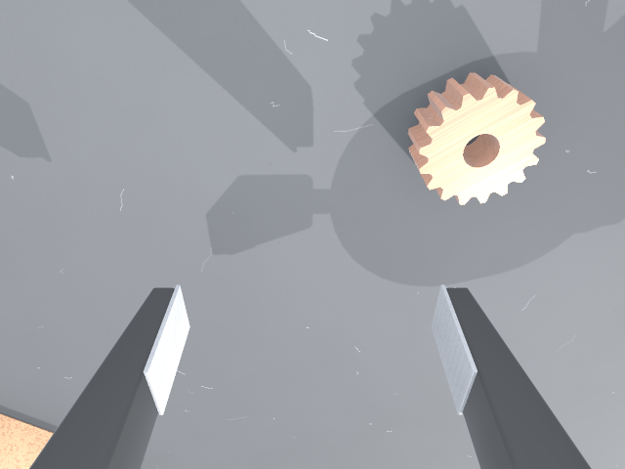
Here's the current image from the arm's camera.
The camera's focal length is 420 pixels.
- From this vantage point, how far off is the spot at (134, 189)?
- 14.0 cm
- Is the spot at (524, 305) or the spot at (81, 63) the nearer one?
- the spot at (81, 63)
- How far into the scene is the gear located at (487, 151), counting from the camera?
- 12.5 cm
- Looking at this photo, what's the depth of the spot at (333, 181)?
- 14.0 cm
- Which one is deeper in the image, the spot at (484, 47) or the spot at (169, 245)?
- the spot at (169, 245)
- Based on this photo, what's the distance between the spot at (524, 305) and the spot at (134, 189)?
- 15.7 cm
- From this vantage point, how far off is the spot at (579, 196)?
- 14.6 cm
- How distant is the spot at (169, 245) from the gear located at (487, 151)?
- 11.1 cm
